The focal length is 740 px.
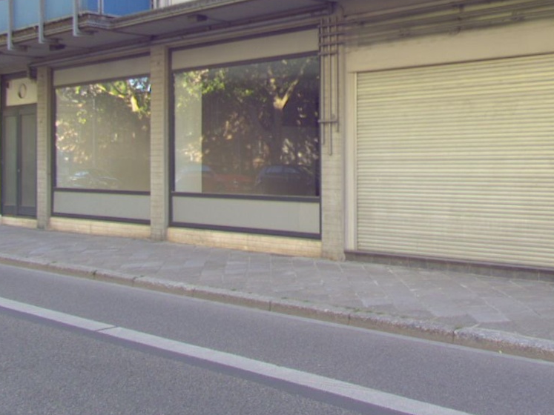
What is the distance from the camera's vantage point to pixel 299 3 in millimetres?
10177

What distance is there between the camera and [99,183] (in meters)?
16.7

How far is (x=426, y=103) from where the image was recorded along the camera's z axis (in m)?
9.42

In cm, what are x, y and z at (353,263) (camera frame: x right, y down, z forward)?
(106, 74, 1025)

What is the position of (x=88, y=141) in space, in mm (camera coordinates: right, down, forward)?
(-4162, -1437, 16479)

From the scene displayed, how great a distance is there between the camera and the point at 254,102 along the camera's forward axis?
20.1 meters

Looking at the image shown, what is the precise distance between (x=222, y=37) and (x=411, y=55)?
367 cm

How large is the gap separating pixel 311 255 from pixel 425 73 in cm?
311

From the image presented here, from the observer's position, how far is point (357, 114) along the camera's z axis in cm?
1017

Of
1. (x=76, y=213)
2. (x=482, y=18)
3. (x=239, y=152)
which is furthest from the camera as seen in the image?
(x=239, y=152)

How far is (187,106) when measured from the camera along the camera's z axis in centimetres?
1328

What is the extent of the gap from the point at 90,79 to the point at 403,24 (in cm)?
748

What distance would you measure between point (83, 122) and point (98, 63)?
2.26 meters

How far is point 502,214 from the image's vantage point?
880 centimetres

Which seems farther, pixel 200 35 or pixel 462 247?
pixel 200 35

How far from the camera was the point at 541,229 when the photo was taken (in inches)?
333

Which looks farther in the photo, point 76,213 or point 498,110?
point 76,213

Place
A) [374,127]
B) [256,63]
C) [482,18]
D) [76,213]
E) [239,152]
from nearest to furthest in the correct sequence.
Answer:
[482,18] < [374,127] < [256,63] < [76,213] < [239,152]

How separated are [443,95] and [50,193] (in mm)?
9692

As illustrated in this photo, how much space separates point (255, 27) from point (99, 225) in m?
5.45

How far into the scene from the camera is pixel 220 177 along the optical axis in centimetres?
1939

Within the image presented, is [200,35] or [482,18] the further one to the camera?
[200,35]

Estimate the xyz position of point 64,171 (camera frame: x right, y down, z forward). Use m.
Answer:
(-4.56, -0.76, 16.06)
